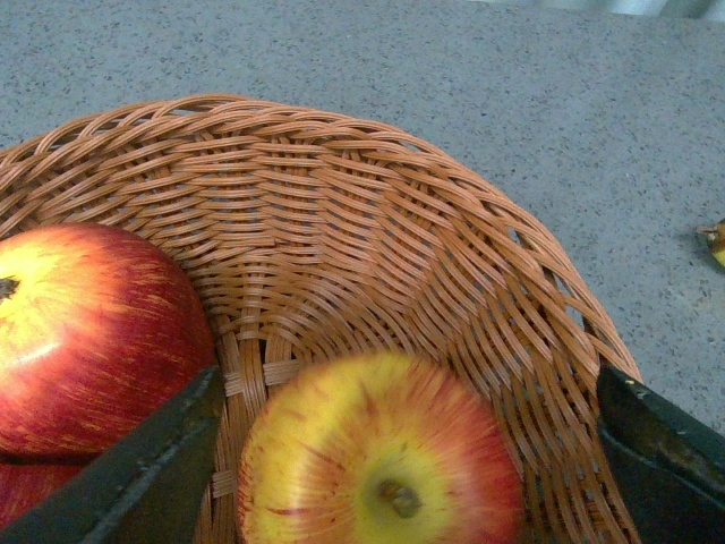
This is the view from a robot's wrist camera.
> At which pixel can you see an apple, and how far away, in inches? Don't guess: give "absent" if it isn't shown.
x=381, y=452, 4 inches
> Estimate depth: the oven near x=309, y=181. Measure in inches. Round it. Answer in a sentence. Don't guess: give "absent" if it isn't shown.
absent
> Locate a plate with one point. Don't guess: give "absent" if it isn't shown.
absent
